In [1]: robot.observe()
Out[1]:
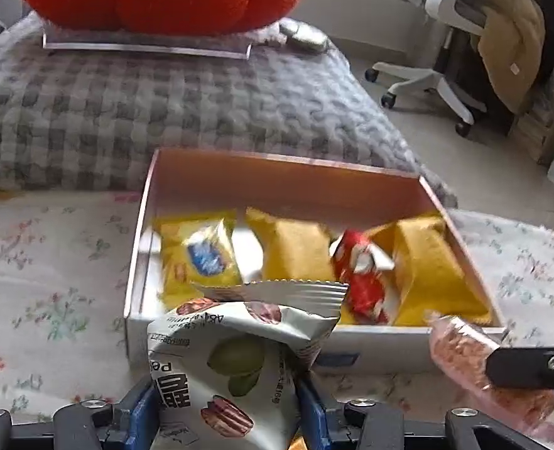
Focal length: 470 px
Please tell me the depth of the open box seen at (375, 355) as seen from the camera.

0.286 m

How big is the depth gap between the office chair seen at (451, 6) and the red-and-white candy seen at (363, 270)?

1.157 m

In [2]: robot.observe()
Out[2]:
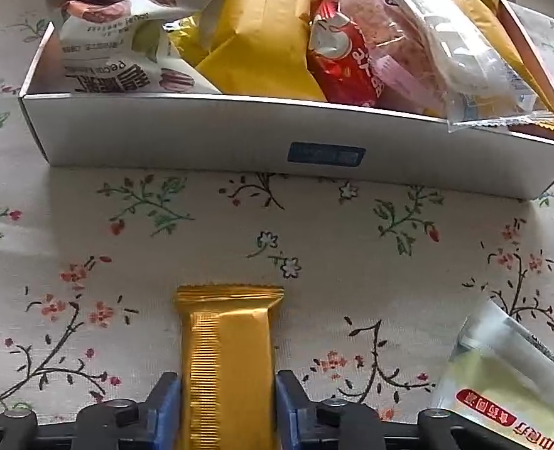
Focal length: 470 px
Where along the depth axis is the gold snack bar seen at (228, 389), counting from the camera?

0.137 m

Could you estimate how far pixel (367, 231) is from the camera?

0.205 m

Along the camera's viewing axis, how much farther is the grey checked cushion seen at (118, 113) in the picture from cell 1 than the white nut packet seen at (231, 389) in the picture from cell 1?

0.283 m

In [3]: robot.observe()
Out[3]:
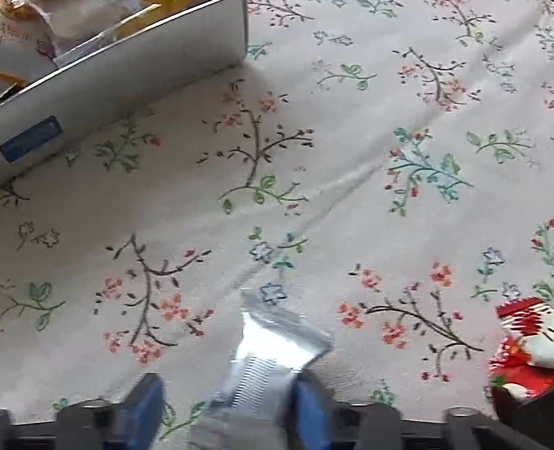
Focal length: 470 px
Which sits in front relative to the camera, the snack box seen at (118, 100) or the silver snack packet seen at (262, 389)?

the silver snack packet

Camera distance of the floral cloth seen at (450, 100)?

0.252 m

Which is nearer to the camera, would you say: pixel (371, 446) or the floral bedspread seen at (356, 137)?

pixel (371, 446)

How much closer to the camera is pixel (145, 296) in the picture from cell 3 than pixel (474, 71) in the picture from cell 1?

1.709 m

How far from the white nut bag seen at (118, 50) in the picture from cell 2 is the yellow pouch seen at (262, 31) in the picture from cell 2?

0.066 m

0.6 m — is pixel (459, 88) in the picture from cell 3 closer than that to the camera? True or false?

true

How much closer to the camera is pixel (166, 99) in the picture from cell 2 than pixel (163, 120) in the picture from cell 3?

0.064 m

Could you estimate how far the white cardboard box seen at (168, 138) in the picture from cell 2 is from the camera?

0.188 m

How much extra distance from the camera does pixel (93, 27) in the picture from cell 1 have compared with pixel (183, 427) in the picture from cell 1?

0.354 m

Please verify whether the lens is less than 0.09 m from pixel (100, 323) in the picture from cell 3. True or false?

false

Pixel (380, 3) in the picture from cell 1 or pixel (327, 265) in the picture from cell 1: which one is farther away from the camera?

pixel (380, 3) in the picture from cell 1

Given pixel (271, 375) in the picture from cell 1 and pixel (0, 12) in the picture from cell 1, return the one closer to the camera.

pixel (271, 375) in the picture from cell 1

